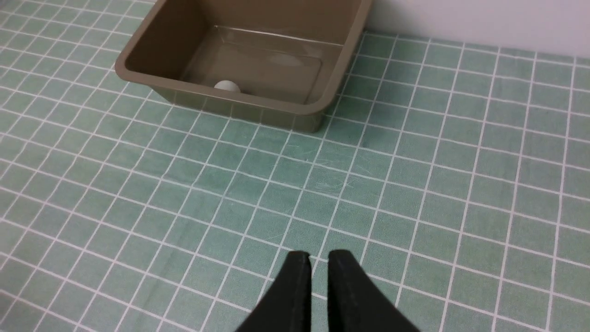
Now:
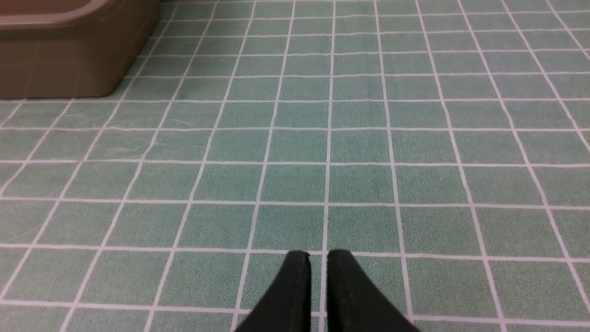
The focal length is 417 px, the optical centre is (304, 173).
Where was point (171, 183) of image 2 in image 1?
[356, 222]
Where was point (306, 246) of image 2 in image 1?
[436, 293]
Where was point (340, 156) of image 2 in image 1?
[471, 227]
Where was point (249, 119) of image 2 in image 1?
[411, 178]
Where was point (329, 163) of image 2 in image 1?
[462, 232]
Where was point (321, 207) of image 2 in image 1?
[450, 267]
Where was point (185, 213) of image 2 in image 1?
[365, 247]
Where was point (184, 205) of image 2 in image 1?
[364, 241]
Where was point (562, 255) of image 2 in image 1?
out of view
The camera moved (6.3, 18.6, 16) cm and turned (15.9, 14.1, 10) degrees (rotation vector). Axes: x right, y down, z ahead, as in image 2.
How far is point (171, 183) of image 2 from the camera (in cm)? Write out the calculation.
Match in image 1: (356, 222)
Lens distortion: small
With the camera's turn undone = (356, 222) rotated by (-15.9, -14.1, -10) degrees = (272, 345)
Parallax in y = 345 - 183 = 162 px
Pixels from centre = 345 - 173 = 172 px
Depth = (focal length · move down - pixels from centre · move ahead) / parallax = (417 · 18.6 - 172 · 16) / 162 = (7756.2 - 2752) / 162 = 5004.2 / 162 = 30.9 cm
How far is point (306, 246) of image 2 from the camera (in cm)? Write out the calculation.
Match in image 1: (436, 293)
Lens distortion: small
With the camera's turn undone = (436, 293) rotated by (-15.9, -14.1, -10) degrees = (368, 403)
Parallax in y = 403 - 246 = 157 px
Pixels from centre = 403 - 173 = 230 px
Depth = (focal length · move down - pixels from centre · move ahead) / parallax = (417 · 18.6 - 230 · 16) / 157 = (7756.2 - 3680) / 157 = 4076.2 / 157 = 26.0 cm
